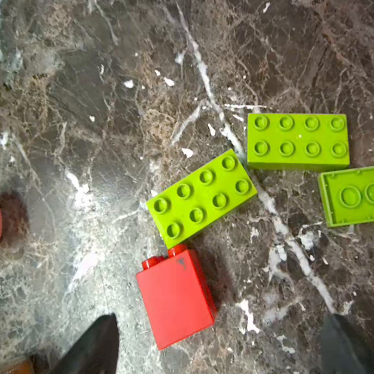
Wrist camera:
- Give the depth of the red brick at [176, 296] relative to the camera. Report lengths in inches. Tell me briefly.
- Close to 7 in.
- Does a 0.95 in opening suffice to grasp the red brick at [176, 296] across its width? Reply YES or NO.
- NO.
